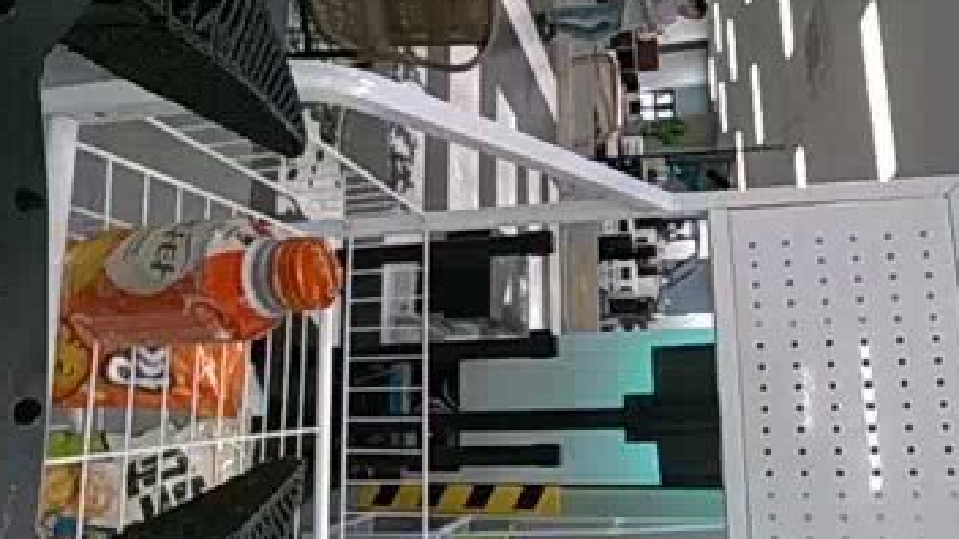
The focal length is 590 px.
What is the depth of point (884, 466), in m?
0.425
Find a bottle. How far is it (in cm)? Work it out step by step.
Location: (194, 281)
Endpoints: (64, 292), (339, 272)
Span in the image = √((339 − 64)² + (292 − 272)²) = 276 px
Physical span ≈ 13.5 cm
Distance from the camera = focal length × physical span / span in the image = 590 × 13.5 / 276 = 28.9 cm
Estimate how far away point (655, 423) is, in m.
1.346
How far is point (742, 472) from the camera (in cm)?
44.3
